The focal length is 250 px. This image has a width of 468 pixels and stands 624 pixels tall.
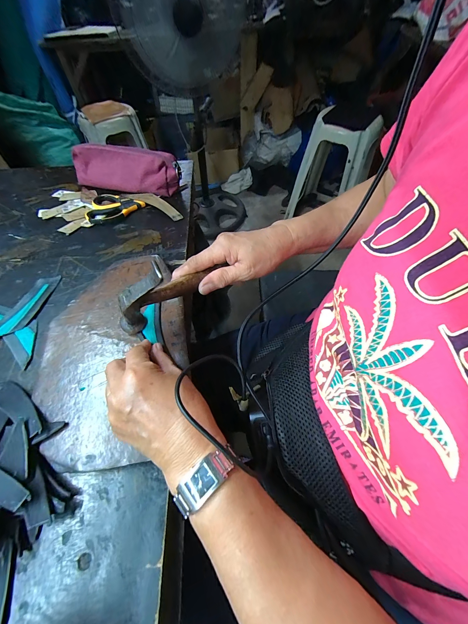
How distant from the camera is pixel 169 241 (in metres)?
0.425

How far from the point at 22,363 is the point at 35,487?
152 mm

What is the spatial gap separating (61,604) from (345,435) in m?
0.263

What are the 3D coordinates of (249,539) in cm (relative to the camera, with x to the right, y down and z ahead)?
(0.9, 14.9, 17.1)

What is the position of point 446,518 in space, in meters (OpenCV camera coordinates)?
(0.104, 0.101, 0.131)

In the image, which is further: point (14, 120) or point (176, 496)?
point (14, 120)

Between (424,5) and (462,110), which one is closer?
(462,110)

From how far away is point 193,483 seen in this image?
18.6 centimetres

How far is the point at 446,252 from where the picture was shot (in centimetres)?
15.3

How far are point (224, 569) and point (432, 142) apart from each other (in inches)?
12.60

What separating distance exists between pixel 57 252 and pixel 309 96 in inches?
66.79

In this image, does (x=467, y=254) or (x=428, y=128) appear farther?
(x=428, y=128)

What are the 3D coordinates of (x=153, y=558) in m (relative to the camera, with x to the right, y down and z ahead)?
(-0.068, 0.205, 0.215)

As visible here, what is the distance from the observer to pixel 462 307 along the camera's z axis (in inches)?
5.53

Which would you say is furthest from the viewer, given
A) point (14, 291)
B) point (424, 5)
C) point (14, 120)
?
point (14, 120)

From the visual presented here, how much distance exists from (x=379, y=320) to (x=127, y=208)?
1.503 feet

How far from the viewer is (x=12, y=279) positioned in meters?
0.387

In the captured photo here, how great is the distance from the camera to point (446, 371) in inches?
5.46

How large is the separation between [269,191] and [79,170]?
1.431 m

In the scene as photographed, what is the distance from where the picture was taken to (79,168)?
50.5 cm

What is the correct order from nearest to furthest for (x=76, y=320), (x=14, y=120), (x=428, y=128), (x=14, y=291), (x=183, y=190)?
(x=428, y=128) → (x=76, y=320) → (x=14, y=291) → (x=183, y=190) → (x=14, y=120)

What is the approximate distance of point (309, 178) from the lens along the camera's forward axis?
1393 mm

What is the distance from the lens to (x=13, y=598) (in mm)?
203
